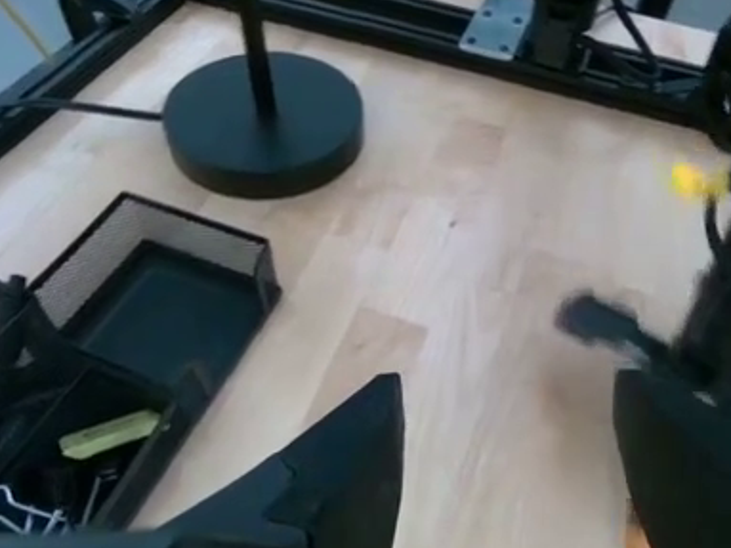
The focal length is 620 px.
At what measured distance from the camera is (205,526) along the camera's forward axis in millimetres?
60

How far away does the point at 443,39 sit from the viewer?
22.66 inches

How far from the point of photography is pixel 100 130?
519 millimetres

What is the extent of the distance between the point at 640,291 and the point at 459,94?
9.62 inches

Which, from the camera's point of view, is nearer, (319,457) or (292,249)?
(319,457)

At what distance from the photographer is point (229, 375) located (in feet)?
1.24

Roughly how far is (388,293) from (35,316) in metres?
0.20

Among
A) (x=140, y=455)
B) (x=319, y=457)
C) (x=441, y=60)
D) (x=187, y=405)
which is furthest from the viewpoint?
(x=441, y=60)

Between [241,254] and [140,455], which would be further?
[241,254]

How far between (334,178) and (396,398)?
0.40 m

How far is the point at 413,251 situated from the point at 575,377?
141 mm

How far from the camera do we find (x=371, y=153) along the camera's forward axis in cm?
50.0

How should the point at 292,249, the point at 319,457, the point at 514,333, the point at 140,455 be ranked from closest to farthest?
the point at 319,457, the point at 140,455, the point at 514,333, the point at 292,249

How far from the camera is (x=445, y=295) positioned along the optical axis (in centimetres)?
41.1

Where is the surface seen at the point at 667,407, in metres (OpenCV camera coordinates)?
(0.042, 0.019, 0.082)

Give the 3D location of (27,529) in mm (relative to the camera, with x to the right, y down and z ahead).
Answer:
(-151, 116, 299)

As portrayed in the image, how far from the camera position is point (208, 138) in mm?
474

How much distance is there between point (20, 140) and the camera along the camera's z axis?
1.671 ft

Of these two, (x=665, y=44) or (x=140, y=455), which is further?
(x=665, y=44)

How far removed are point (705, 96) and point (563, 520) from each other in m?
0.24

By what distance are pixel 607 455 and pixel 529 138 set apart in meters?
0.28

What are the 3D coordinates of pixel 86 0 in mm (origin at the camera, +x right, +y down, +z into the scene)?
(-247, -245, 592)

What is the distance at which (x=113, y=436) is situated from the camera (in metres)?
0.33
